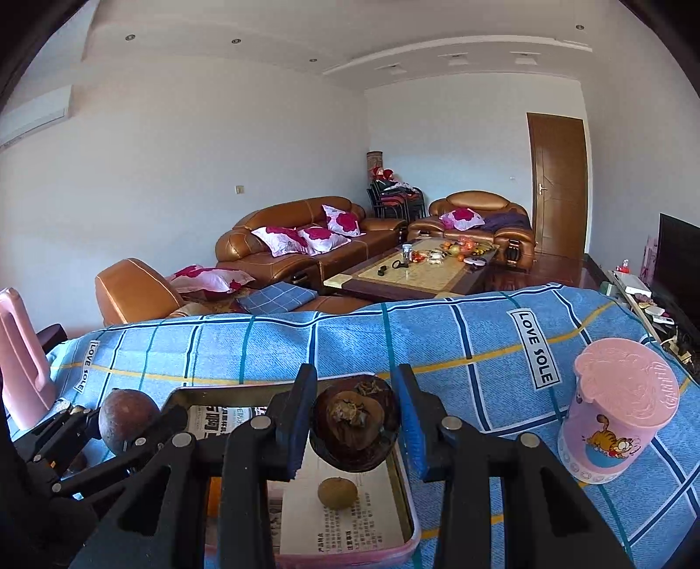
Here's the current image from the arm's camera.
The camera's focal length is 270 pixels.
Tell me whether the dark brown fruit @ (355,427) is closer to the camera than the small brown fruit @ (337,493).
Yes
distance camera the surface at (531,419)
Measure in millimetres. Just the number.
190
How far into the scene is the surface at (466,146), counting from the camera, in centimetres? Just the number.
324.0
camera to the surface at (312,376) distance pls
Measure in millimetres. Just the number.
110
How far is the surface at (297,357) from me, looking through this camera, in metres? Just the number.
0.264
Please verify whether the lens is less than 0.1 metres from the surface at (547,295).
No
